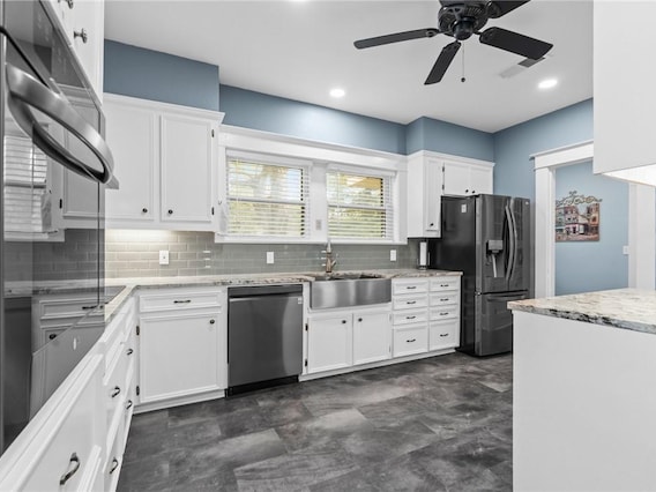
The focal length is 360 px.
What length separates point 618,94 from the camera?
2.90 ft

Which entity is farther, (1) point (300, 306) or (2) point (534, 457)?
(1) point (300, 306)

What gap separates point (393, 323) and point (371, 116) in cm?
249

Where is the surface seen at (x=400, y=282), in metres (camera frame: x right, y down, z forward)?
(0.76, 0.38, 3.74)

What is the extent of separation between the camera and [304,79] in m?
3.46

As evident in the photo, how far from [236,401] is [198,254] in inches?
53.3

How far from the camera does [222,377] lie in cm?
289

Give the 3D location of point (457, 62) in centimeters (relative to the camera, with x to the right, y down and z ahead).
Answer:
(116, -162, 313)

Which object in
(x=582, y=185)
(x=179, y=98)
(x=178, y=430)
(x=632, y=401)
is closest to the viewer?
(x=632, y=401)

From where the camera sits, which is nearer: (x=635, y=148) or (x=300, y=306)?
(x=635, y=148)

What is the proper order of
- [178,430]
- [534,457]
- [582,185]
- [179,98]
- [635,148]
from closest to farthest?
1. [635,148]
2. [534,457]
3. [178,430]
4. [179,98]
5. [582,185]

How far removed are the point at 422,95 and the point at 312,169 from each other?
4.64 feet

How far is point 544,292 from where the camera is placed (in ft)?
14.0

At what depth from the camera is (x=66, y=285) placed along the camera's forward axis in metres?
0.77

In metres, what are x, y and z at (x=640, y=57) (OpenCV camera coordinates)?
(0.76, -0.46, 0.84)

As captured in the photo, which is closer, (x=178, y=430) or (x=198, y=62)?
(x=178, y=430)

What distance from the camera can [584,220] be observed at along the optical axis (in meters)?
5.38

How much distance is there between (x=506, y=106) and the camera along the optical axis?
4.06 metres

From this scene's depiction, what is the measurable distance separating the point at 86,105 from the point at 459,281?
12.9 feet

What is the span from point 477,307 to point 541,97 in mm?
2404

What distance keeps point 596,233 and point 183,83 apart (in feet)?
19.1

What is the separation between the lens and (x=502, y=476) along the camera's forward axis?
6.12 feet

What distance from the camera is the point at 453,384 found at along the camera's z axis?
3162 mm
